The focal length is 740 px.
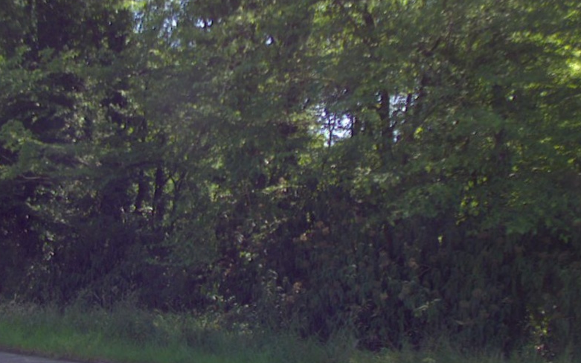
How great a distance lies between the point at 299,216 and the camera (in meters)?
15.6

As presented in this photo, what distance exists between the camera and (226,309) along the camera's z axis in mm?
15448

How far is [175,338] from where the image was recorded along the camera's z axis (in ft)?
40.6

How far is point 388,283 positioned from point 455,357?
1.37 m

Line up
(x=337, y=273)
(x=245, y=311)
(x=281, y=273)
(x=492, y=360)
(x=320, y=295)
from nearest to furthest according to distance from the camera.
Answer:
(x=492, y=360)
(x=337, y=273)
(x=320, y=295)
(x=281, y=273)
(x=245, y=311)

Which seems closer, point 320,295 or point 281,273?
point 320,295

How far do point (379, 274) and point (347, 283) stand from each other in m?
1.06

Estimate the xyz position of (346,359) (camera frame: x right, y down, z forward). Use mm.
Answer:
(733, 2346, 10286)

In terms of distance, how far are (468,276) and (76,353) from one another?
619 centimetres

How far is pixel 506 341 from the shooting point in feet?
37.8

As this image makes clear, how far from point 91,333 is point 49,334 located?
31.4 inches

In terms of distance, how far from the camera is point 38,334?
12.9 metres

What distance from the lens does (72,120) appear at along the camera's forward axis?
21852mm

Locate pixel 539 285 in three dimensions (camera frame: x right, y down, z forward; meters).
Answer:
(3.39, 1.44, 11.32)

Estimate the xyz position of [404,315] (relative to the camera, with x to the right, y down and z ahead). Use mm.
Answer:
(1634, 1931, 11466)

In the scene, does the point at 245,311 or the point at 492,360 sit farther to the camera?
the point at 245,311

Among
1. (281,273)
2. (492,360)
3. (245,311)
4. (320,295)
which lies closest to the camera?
(492,360)

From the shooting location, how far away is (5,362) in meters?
11.5

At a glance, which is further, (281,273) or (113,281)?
(113,281)

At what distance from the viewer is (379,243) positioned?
40.8ft

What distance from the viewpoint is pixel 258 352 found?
10923mm

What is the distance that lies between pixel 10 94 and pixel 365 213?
857cm

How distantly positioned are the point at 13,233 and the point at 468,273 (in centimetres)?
1604
